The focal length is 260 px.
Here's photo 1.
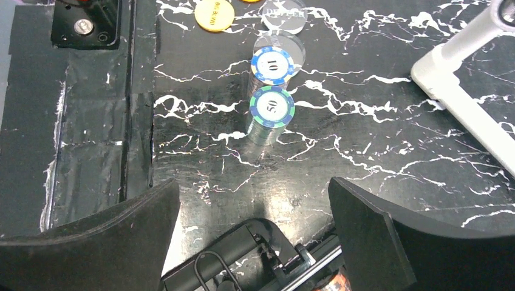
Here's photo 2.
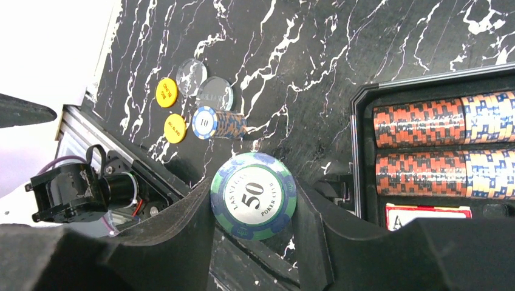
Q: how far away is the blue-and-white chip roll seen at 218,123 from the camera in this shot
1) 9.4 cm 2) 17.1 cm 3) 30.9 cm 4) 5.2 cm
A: 3
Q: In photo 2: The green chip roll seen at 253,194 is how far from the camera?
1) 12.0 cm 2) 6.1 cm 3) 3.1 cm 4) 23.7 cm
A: 1
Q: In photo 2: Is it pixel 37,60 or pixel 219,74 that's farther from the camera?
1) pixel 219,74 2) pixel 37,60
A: 2
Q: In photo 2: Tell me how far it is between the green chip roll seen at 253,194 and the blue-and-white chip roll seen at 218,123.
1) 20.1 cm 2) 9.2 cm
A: 1
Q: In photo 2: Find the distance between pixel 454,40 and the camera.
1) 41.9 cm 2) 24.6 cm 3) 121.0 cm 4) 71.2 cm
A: 2
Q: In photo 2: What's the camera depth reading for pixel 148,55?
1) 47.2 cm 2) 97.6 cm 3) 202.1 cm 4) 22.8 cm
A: 1
